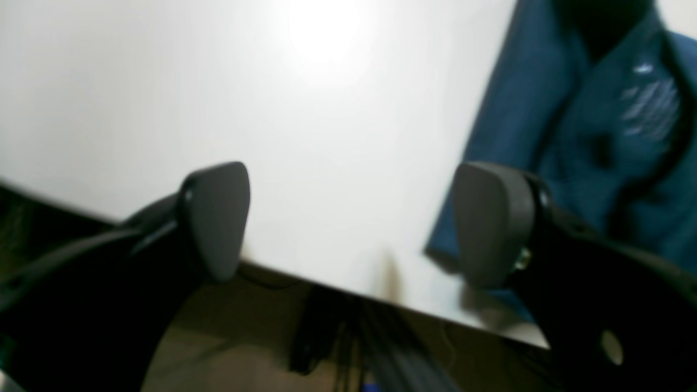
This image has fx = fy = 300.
Which is nearer to us in this shot, the spot at pixel x=508, y=246 or the spot at pixel x=445, y=41? Reply in plain English.
=> the spot at pixel x=508, y=246
Give the depth of the spot at pixel x=206, y=146 relative to the camera. (Unit: centimetres) A rough figure will do. Reply in plain English.
=> Looks like 17 cm.
What's the depth to the spot at pixel x=105, y=213, in centimetres? A rough figure will do. Reply in plain English.
=> Roughly 16 cm from the viewpoint.
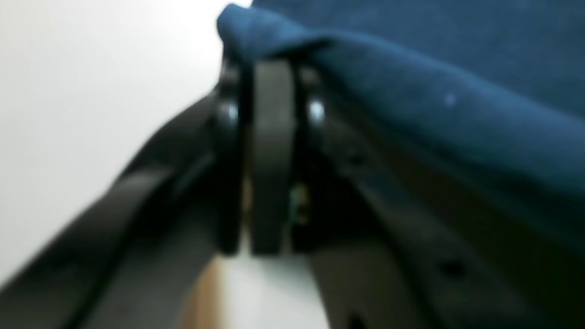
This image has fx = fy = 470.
Give the depth of the spot at pixel x=9, y=185 relative to the camera. (Unit: centimetres) A rough figure will do. Reply in plain English.
=> Looks like 16 cm.
What's the depth to the spot at pixel x=8, y=238, in centimetres? A rough figure will do. Reply in plain English.
=> Roughly 16 cm from the viewpoint.
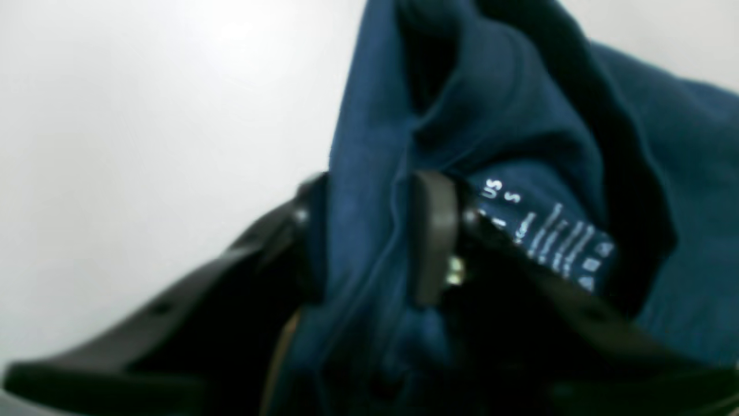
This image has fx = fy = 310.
Give the depth of the spot at pixel x=62, y=218 relative to the camera. (Unit: centimetres) A rough figure will do. Reply in plain English.
=> Looks like 9 cm.
What's the depth to the spot at pixel x=261, y=129, in centimetres? A rough figure will do. Reply in plain English.
=> Roughly 10 cm from the viewpoint.
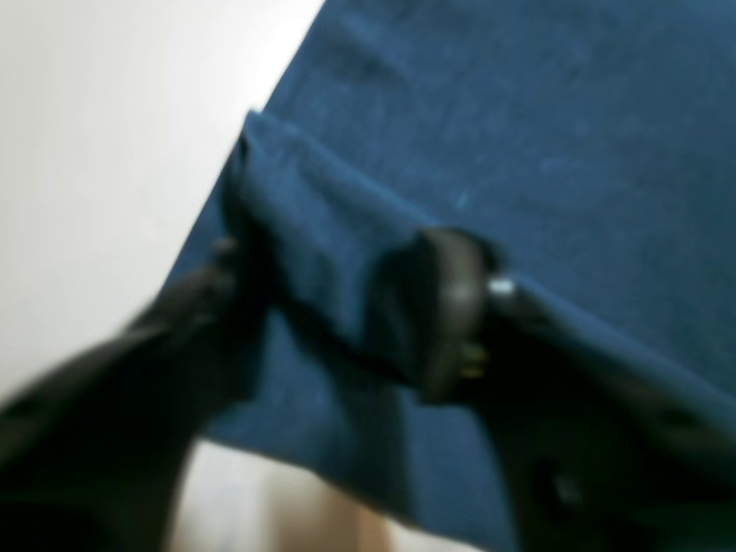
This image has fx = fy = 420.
Give the depth of the spot at pixel x=208, y=461 relative to the camera. (Unit: centimetres) A rough figure will do. Reply in plain English.
=> Looks like 13 cm.
What's the depth to the spot at pixel x=437, y=207, in centimetres? A rough figure will do. Reply in plain English.
=> Roughly 13 cm from the viewpoint.
